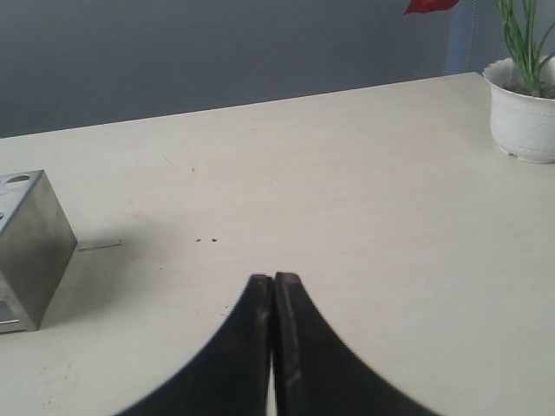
The surface at column 151, row 97 appears at a camera distance of 94cm.
The surface at column 476, row 211 appears at a camera distance of 40cm.
The surface at column 94, row 320 appears at a camera distance of 35cm.
The surface at column 225, row 373 appears at a camera distance of 7cm.
The surface at column 404, row 281 appears at a camera distance of 34cm.
